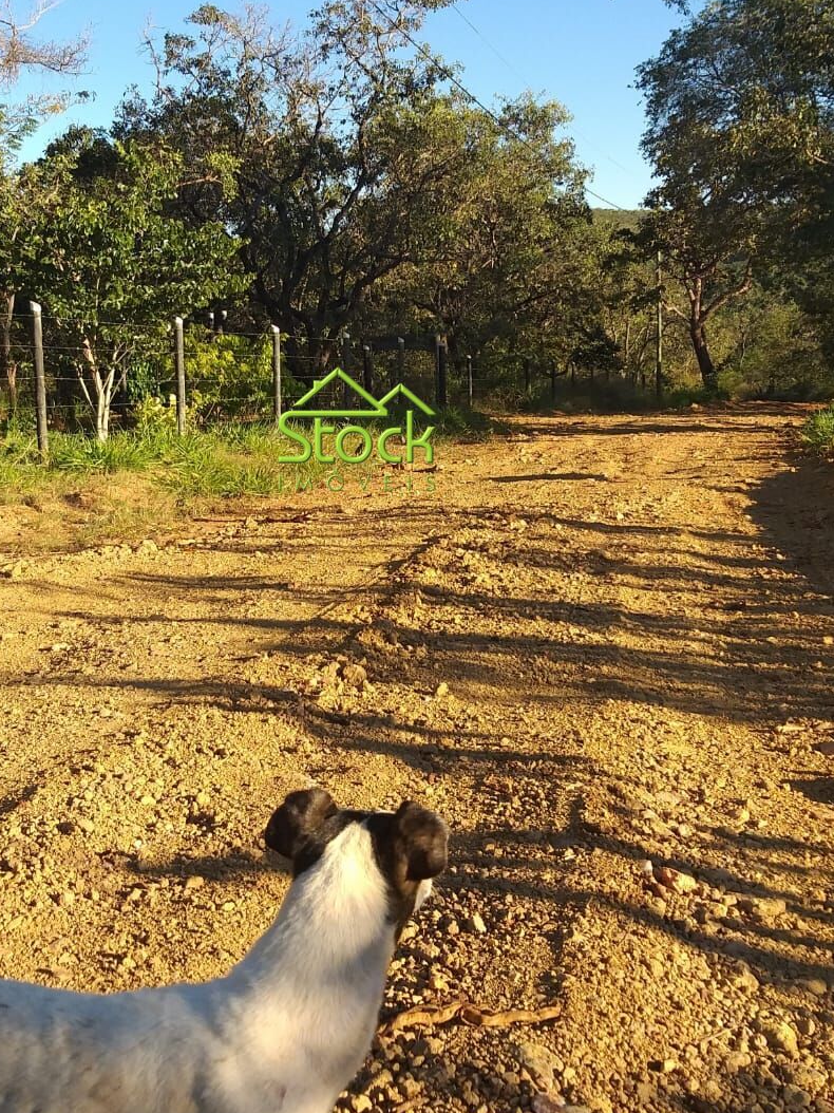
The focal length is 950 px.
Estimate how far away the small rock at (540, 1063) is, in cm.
202.0
